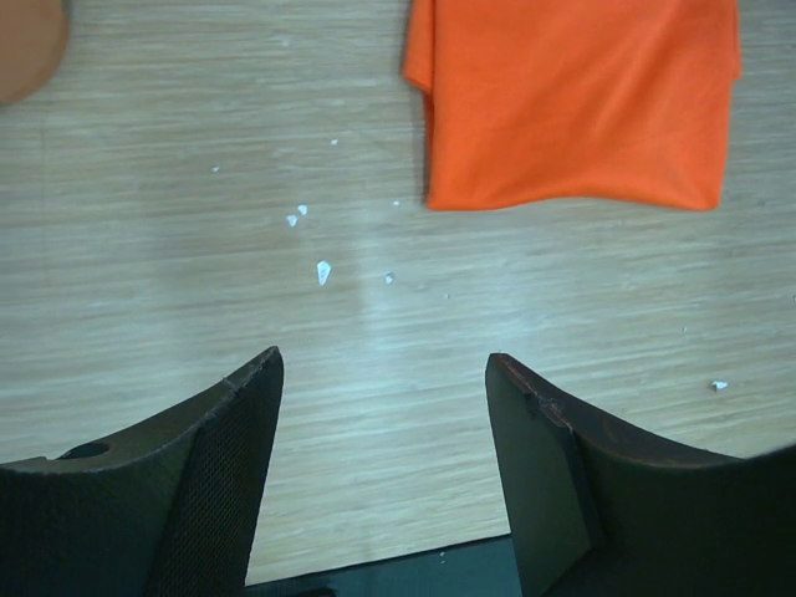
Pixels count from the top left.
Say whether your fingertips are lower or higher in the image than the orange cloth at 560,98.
lower

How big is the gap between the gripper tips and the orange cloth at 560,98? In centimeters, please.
27.3

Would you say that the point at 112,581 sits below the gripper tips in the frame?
yes

